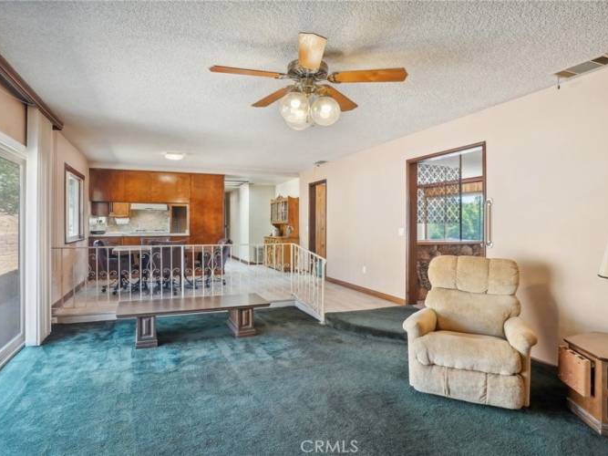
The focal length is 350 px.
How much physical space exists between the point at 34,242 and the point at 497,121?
5.16m

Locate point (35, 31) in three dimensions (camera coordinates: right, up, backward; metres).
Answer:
(-1.80, 1.31, -2.34)

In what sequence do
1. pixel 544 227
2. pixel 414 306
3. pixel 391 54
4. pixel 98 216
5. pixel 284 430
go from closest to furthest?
pixel 284 430
pixel 391 54
pixel 544 227
pixel 414 306
pixel 98 216

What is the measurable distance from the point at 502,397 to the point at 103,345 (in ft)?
12.7

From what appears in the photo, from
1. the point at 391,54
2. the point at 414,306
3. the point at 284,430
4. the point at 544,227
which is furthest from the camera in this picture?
the point at 414,306

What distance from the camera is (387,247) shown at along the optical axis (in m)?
5.52

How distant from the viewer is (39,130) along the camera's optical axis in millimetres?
3789

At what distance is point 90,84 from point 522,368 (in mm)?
4299

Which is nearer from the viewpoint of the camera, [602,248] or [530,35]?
[530,35]

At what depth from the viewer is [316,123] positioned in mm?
2684

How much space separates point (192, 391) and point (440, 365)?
1.96 meters

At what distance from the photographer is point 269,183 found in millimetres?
10585

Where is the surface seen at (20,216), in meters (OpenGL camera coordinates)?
(-3.00, 0.12, -3.70)

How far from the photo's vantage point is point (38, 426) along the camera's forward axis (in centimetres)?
229

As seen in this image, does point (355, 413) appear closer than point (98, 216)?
Yes

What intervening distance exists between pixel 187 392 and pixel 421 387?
6.07ft

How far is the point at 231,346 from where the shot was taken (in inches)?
153

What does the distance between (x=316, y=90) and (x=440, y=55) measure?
1001mm

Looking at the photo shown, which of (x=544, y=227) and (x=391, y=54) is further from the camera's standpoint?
(x=544, y=227)

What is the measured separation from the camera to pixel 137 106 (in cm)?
384

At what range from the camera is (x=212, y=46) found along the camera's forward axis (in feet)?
8.44

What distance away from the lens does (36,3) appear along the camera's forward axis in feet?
6.69

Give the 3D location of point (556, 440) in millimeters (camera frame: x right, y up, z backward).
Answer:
(1576, -1330, -2240)
